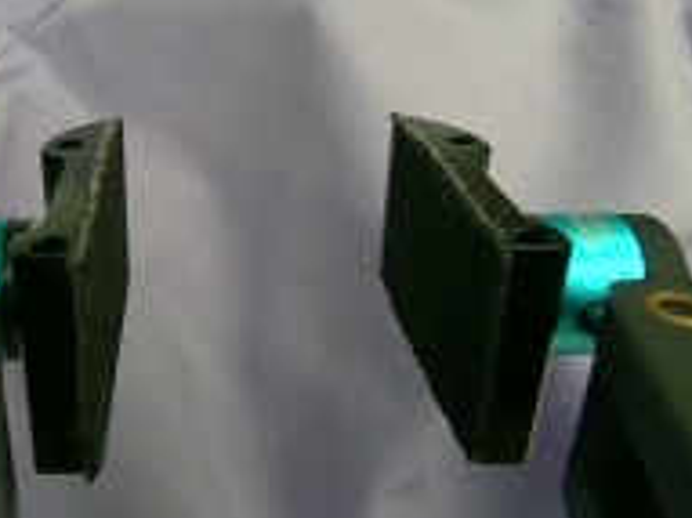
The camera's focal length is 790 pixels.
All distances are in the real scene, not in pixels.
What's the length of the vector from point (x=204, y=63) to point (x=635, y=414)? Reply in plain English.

approx 5.7 inches

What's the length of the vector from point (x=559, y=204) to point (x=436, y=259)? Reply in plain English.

approx 4.5 inches

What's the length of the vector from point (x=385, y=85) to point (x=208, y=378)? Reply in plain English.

approx 3.4 inches

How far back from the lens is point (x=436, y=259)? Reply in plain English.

Estimated at 3.9 inches.

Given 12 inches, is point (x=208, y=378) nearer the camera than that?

yes

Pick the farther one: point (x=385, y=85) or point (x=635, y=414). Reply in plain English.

Probably point (x=385, y=85).

